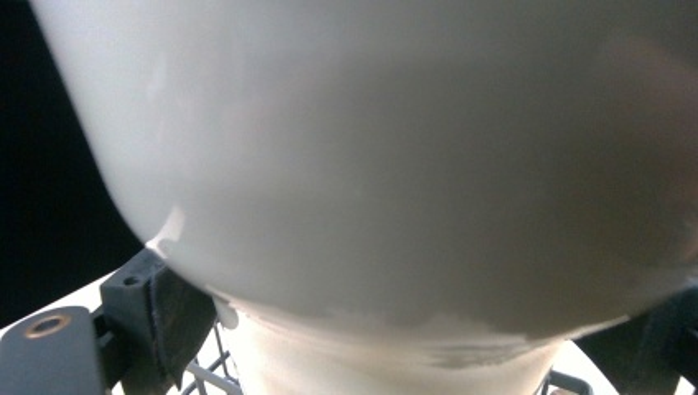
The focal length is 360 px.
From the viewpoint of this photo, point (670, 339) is 2.5 in away.
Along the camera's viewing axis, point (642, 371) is 2.6 in out.
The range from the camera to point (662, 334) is 2.5 in.
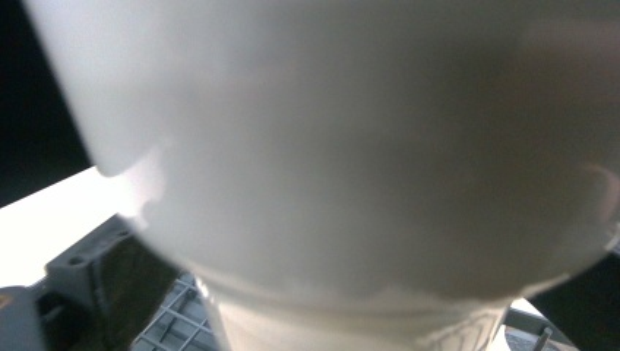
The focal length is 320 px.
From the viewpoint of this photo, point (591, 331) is 2.7 in away.
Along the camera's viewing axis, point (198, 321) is 8.0 in out.
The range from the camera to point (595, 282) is 2.6 in.
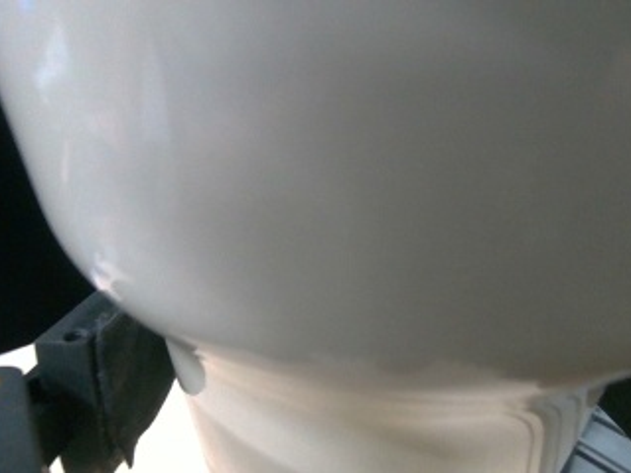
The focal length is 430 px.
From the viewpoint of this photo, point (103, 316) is 2.8 in away.
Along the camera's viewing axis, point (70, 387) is 2.6 in out.
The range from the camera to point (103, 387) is 2.7 in.
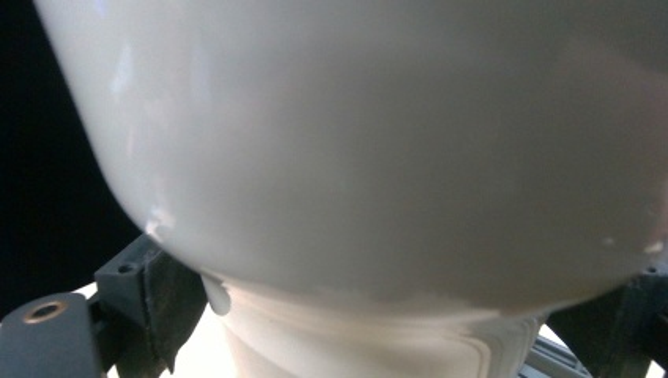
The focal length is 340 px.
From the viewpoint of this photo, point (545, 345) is 9.1 in away.
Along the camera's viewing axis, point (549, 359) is 8.8 in out.
